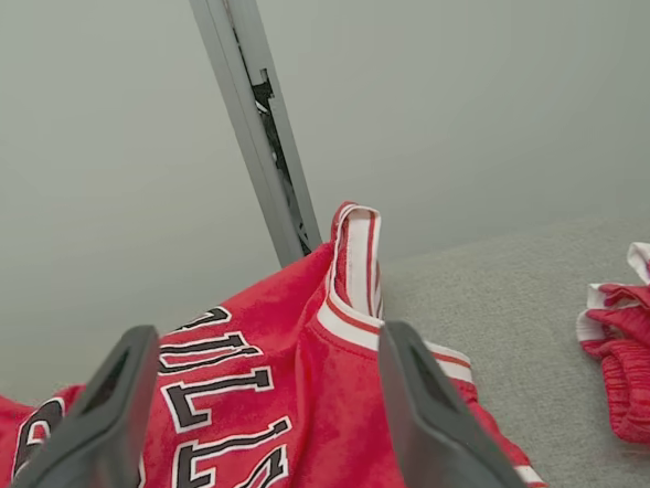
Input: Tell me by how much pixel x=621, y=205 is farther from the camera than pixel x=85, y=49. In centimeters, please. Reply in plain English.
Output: The camera's distance to pixel x=621, y=205 is greater than its distance to pixel x=85, y=49 by 11.1 centimetres.
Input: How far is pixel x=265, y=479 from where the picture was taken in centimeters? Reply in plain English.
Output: The distance from the camera to pixel x=265, y=479 is 22.5 centimetres.
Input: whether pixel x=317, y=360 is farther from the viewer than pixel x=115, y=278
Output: No
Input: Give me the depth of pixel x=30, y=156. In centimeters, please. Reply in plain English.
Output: Pixel x=30, y=156 appears at a camera distance of 66.9 centimetres.
